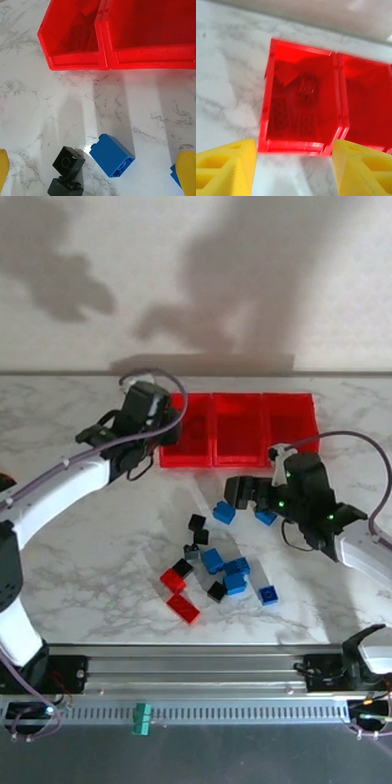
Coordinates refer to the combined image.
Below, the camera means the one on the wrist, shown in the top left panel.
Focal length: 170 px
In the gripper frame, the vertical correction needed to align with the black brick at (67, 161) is 11 cm down.
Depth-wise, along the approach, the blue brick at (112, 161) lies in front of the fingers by 7 cm.
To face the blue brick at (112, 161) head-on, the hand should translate 2 cm right and 8 cm down.
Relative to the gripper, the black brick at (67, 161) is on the left.
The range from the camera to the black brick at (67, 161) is 23 cm.
